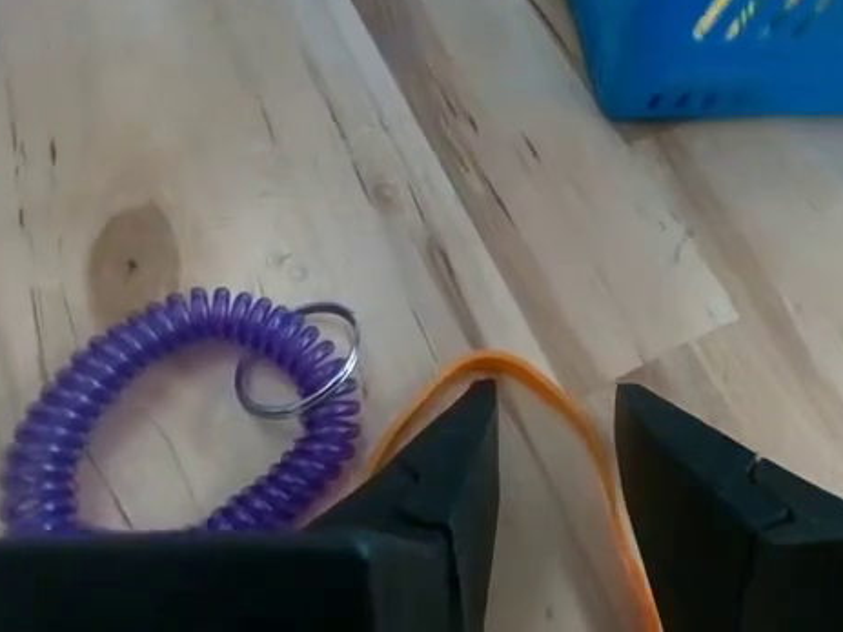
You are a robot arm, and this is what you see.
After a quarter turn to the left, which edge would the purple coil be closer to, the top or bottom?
Bottom

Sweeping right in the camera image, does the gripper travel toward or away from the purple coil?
Away from

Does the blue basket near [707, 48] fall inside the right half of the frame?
Yes

